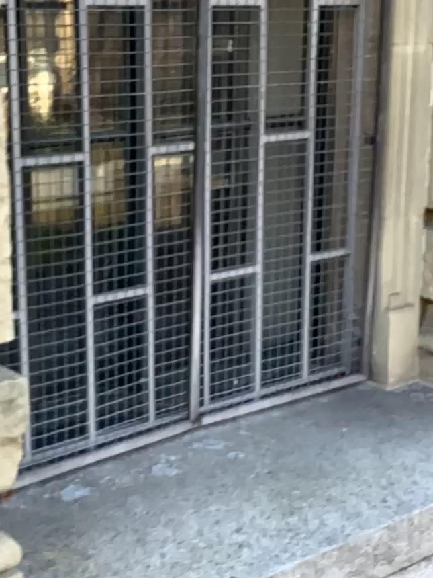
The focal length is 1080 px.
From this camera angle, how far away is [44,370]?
260cm

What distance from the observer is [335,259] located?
127 inches

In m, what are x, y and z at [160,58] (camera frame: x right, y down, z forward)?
(-0.14, -0.58, 2.71)

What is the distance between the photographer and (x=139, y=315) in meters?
2.84

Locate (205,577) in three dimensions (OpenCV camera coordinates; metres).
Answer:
(-0.02, 0.59, 2.21)

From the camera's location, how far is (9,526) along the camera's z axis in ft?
7.83

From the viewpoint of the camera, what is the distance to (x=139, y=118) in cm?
270

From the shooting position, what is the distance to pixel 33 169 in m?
2.45

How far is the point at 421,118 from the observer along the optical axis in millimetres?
3188

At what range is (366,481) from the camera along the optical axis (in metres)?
2.71

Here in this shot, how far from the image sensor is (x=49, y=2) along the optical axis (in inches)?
94.9

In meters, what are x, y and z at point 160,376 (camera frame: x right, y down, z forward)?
(-0.15, 0.24, 2.94)
